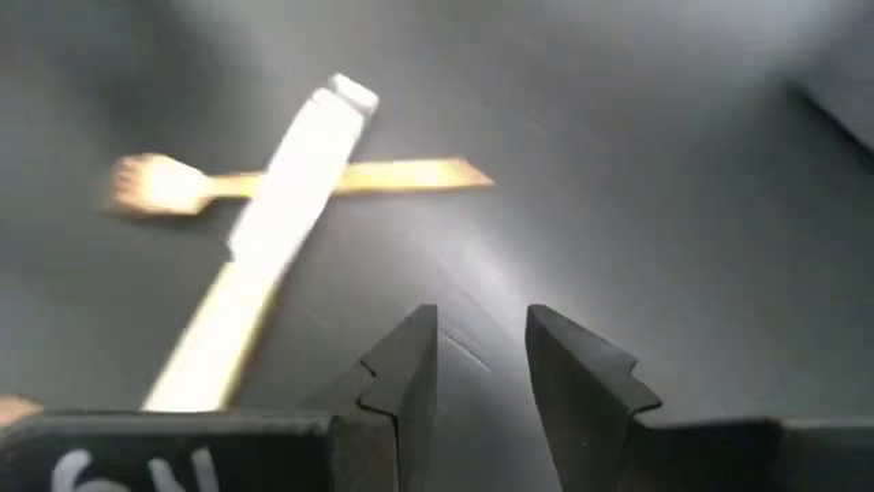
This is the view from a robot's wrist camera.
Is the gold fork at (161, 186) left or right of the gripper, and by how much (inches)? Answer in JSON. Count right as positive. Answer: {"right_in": -5.8}
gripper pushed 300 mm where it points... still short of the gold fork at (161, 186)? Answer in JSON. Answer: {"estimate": false}
